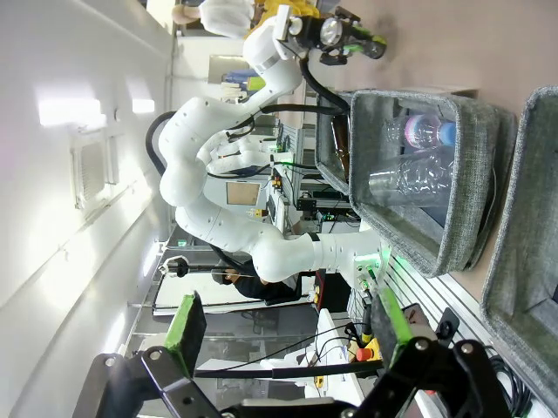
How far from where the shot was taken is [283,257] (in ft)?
2.872

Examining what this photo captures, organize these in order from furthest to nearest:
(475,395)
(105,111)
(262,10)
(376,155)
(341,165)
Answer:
1. (105,111)
2. (262,10)
3. (341,165)
4. (376,155)
5. (475,395)

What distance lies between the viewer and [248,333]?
4.283 m

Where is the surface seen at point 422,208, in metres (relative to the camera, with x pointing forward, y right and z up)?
(0.488, 0.239, 0.010)

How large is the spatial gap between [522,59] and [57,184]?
2835 millimetres

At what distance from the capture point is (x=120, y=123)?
11.006 ft

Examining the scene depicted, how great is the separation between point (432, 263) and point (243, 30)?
7.507ft

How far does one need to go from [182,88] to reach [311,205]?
4.136 meters

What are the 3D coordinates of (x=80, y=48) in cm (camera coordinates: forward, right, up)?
(217.7, -180.9, 152.2)

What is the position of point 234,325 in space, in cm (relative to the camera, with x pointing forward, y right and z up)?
(435.8, -63.7, -160.9)

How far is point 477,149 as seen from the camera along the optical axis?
281mm

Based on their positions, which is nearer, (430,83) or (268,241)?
(430,83)

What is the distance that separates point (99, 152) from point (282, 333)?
329.8 cm

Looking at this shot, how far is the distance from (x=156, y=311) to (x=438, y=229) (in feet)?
12.643

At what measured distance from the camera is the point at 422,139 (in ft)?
1.361

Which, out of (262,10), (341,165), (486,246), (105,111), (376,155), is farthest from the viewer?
(105,111)

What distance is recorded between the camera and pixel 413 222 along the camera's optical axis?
493 mm

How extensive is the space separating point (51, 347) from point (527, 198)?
2.904 meters

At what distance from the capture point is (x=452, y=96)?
301 mm

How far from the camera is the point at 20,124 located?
61.83 inches

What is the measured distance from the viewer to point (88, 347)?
8.295 ft

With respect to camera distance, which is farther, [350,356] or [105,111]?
[105,111]

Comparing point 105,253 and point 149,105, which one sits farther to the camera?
point 149,105
